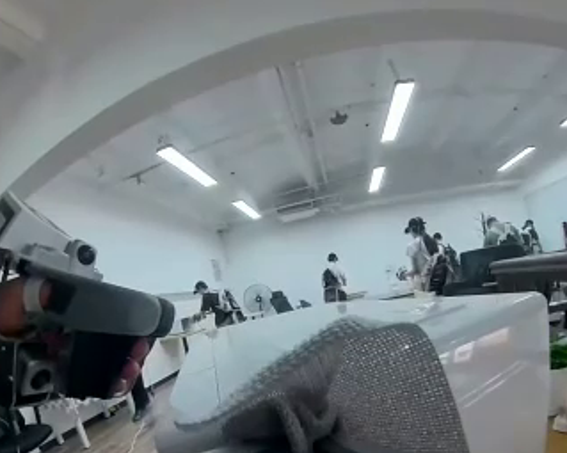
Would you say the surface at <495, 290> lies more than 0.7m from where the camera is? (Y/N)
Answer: Y.
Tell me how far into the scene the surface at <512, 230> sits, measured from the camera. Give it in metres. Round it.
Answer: 3.2
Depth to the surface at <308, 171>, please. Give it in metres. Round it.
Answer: 5.4
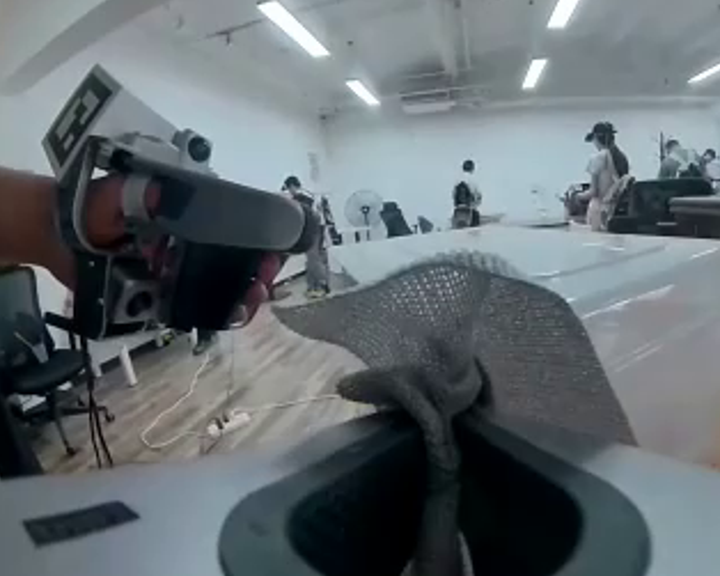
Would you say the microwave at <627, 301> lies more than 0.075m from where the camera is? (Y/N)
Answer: Y.
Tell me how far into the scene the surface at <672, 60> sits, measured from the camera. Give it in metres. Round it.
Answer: 3.4
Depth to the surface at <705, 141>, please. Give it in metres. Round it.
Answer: 3.7
